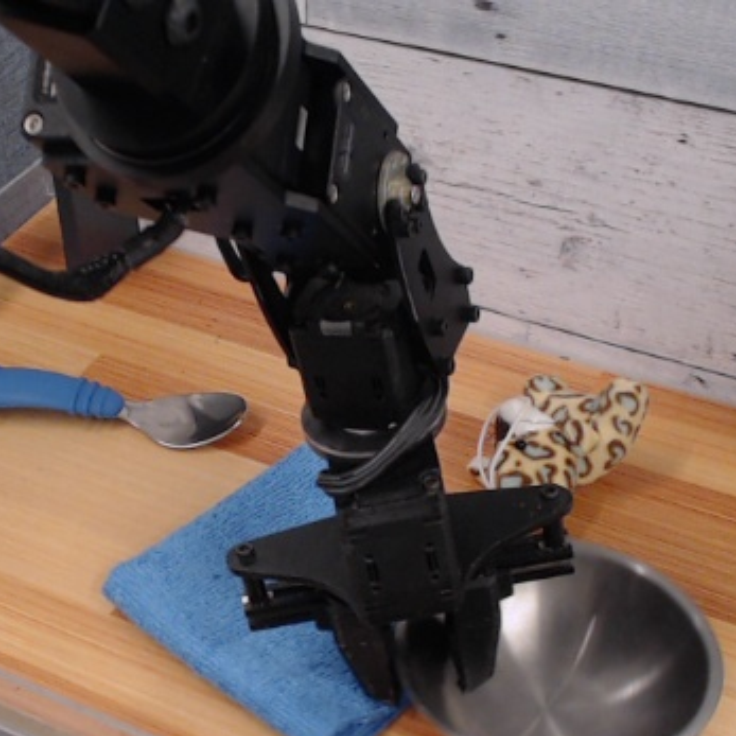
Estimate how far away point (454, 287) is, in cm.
34.1
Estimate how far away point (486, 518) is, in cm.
37.8
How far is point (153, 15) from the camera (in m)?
0.210
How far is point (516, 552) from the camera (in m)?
0.391
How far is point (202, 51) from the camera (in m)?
0.224
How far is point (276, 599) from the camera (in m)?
0.396
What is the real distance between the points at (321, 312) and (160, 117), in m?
0.107
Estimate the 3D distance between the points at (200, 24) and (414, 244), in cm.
10.1
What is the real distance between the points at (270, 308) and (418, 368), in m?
0.042
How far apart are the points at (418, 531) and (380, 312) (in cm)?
5.8
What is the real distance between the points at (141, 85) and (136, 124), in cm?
1.1
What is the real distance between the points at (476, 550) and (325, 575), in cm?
4.4
